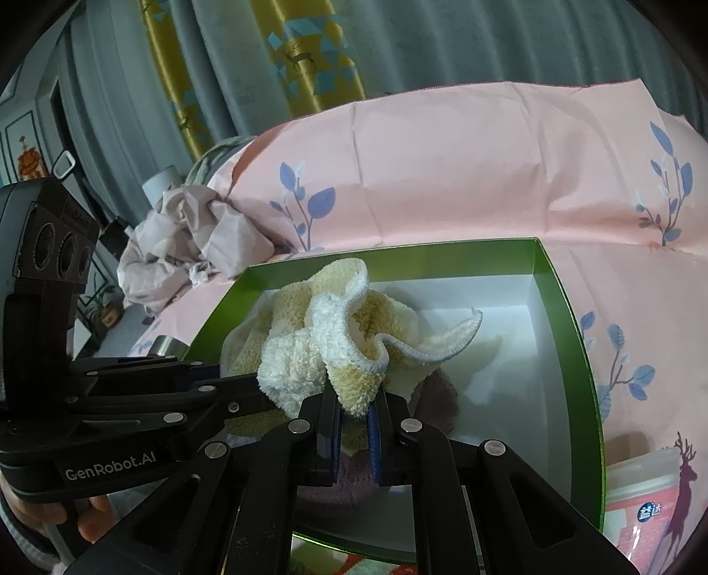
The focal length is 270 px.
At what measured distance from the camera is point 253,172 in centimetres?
39.8

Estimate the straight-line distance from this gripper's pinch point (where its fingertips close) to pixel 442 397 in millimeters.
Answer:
77

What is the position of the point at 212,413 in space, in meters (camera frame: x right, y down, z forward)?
(-0.053, 0.042, 0.088)

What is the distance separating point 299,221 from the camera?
1.371 feet

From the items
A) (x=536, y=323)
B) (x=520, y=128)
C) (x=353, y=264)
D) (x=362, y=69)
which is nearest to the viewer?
(x=353, y=264)

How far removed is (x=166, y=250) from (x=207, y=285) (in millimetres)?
101

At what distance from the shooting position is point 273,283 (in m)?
0.266

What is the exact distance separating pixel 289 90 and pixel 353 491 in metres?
0.911

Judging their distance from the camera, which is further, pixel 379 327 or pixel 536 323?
pixel 536 323

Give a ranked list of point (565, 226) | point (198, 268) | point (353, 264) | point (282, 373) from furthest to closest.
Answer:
1. point (198, 268)
2. point (565, 226)
3. point (353, 264)
4. point (282, 373)

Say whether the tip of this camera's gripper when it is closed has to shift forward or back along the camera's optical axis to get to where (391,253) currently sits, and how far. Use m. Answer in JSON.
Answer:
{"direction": "forward", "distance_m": 0.079}

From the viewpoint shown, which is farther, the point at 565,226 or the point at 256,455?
the point at 565,226

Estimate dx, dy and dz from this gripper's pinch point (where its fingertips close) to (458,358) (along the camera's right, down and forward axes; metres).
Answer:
(0.081, 0.006, 0.066)

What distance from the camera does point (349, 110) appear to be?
1.092ft

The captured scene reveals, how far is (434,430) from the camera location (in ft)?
0.250

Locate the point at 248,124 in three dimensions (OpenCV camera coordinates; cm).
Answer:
(-32.0, -55.9, 67.6)

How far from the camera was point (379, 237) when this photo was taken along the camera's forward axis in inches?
15.40

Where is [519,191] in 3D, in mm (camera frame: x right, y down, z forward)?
(210, -139, 274)

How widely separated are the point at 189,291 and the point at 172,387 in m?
0.359

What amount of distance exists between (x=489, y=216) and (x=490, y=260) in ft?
0.540

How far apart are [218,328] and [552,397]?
264 mm

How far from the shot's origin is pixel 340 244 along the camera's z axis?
416mm

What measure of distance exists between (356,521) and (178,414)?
0.123m

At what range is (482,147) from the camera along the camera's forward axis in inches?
10.49

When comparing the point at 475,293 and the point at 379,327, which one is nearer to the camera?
the point at 379,327

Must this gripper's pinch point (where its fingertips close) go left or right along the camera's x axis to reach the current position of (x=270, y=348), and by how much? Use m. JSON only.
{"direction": "left", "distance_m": 0.037}

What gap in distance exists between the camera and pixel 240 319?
0.811ft
